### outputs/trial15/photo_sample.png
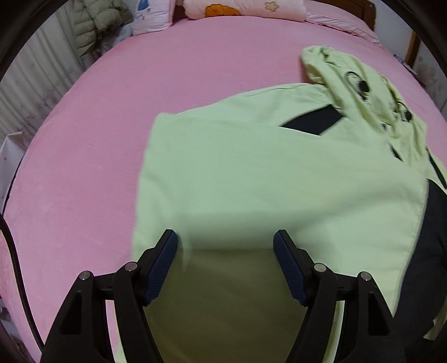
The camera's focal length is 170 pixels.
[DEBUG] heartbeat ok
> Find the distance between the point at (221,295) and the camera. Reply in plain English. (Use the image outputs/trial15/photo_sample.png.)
That's 9.5 centimeters.
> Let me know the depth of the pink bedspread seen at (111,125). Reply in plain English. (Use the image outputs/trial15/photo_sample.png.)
Estimated at 18.8 centimeters.
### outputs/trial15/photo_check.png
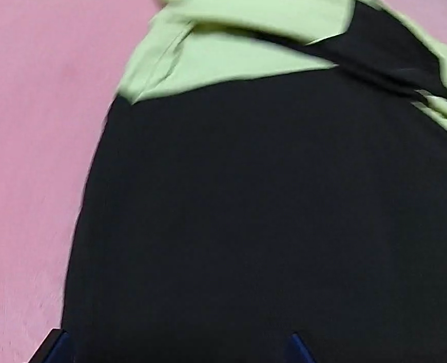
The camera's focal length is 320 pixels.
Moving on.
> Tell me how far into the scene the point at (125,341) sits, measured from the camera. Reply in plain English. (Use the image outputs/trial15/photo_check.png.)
Around 15.7 centimeters.
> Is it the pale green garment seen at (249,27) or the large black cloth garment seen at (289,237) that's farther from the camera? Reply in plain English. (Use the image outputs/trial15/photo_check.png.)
the pale green garment
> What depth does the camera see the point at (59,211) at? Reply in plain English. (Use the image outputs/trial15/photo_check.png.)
I'd estimate 20.4 centimeters.
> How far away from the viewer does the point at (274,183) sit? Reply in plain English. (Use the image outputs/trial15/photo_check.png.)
It's 22.5 centimeters away.
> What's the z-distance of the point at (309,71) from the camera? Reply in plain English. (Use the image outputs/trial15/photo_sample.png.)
Somewhere near 16.1 centimeters.
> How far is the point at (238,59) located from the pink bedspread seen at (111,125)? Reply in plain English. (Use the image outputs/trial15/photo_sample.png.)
approx 23.2 centimeters
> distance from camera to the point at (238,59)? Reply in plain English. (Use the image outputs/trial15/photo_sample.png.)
I'd say 23.6 centimeters.
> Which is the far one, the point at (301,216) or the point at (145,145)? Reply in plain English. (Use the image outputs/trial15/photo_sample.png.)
The point at (145,145).
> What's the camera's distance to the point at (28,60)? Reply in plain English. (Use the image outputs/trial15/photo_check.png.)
Approximately 27.0 centimeters.
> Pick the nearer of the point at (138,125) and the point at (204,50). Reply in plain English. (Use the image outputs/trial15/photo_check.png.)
That's the point at (138,125).
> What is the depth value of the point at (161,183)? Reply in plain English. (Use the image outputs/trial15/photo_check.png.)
I'd say 20.7 centimeters.
